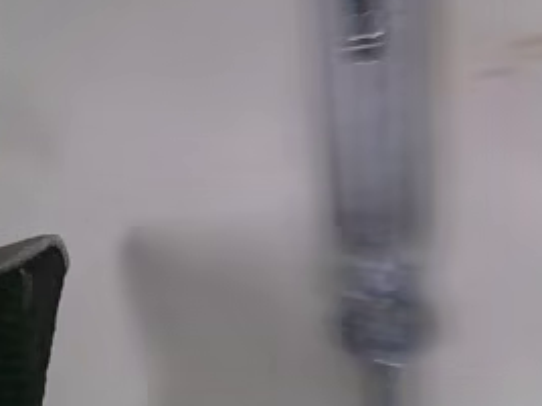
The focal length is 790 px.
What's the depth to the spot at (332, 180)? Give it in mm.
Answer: Maybe 111mm.
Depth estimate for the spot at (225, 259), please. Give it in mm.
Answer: Somewhere near 116mm.
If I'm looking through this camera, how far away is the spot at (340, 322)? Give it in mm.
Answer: Approximately 116mm.
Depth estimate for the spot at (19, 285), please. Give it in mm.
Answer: Roughly 85mm.
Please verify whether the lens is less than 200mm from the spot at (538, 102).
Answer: yes
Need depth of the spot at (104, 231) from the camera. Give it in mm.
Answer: Close to 117mm.
